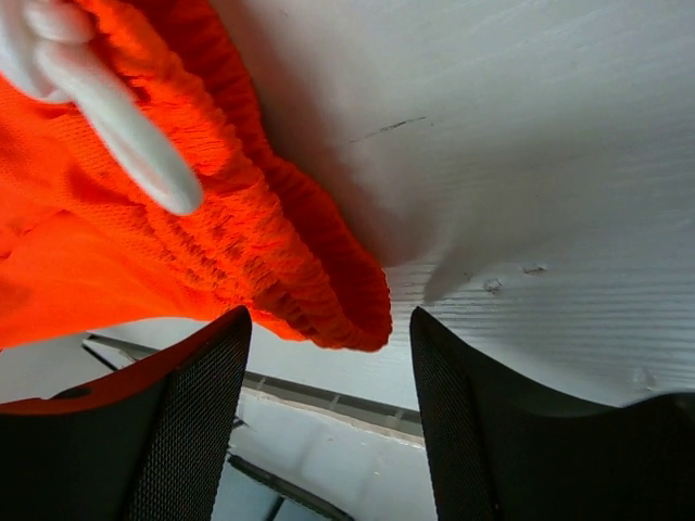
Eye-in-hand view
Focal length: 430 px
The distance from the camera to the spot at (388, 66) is 8.8 cm.
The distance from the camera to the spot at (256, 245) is 11.5 cm.
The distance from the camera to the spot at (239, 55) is 10.0 cm.
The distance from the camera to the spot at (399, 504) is 43.0 cm.
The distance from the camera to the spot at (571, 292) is 11.1 cm.
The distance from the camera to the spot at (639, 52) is 6.6 cm.
